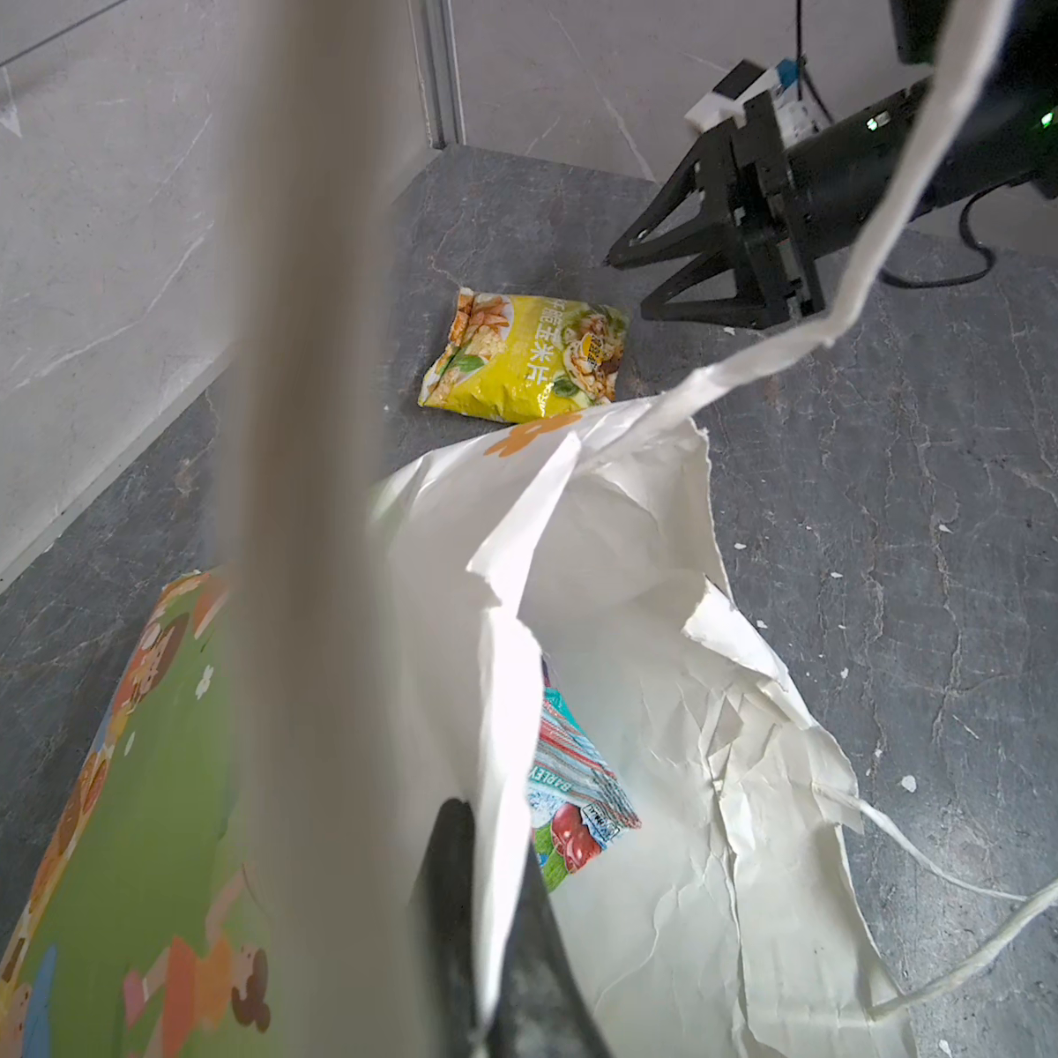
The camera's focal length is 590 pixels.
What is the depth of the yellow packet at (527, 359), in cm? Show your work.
Real span ≈ 13.4 cm
Edges: (445, 346), (616, 374)
Span in the image = √((616 - 445)² + (374 - 346)²) = 173 px
Depth = focal length · real span / span in the image = 590 · 13.4 / 173 = 45.7 cm
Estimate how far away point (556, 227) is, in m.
0.594
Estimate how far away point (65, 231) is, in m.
0.415
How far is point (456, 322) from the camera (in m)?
0.486
